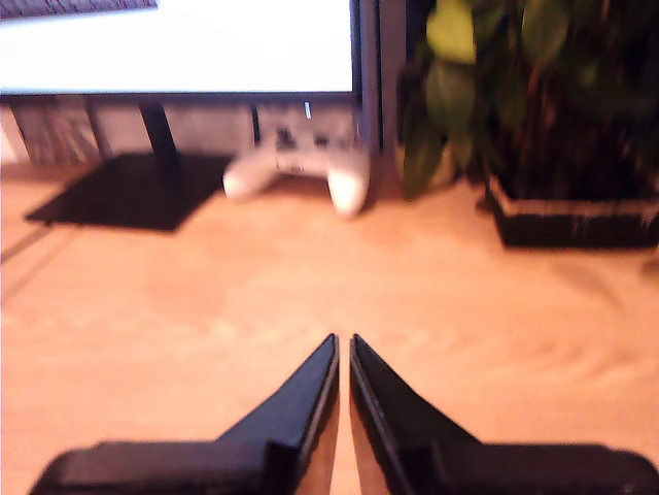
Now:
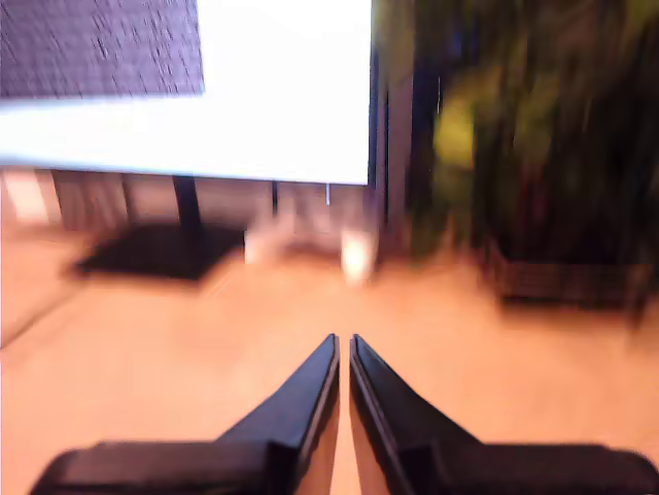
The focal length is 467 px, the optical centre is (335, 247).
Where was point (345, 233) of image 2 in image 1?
[332, 158]
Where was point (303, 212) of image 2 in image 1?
[285, 135]
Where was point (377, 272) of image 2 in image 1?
[369, 200]
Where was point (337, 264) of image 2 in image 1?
[325, 193]
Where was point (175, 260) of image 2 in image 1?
[149, 197]
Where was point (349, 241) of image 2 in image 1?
[337, 168]
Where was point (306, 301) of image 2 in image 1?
[291, 237]
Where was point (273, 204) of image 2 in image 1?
[253, 128]
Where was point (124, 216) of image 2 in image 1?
[94, 150]
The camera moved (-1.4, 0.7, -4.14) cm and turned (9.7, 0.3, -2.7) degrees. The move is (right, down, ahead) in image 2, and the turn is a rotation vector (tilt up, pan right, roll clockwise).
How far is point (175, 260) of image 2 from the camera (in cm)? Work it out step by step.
Match in image 1: (149, 197)
Lens distortion: small
Corrected for the turn = (149, 197) rotated by (-9.7, -0.3, 2.7) degrees = (148, 267)
Disparity in x = 148 - 175 = -27 px
Pixels from centre = 148 - 335 = -187 px
Depth = (focal length * move right - pixels from centre * move ahead) / disparity = (467 * (-1.4) - (-187) * (-4.14)) / (-27) = (-653.8 - 774.18) / (-27) = -1427.98 / (-27) = 52.9 cm
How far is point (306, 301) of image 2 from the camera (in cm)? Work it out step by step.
Match in image 1: (291, 237)
Lens distortion: small
Corrected for the turn = (291, 237) rotated by (-9.7, -0.3, 2.7) degrees = (287, 314)
Disparity in x = 287 - 306 = -19 px
Pixels from centre = 287 - 335 = -48 px
Depth = (focal length * move right - pixels from centre * move ahead) / disparity = (467 * (-1.4) - (-48) * (-4.14)) / (-19) = (-653.8 - 198.72) / (-19) = -852.52 / (-19) = 44.9 cm
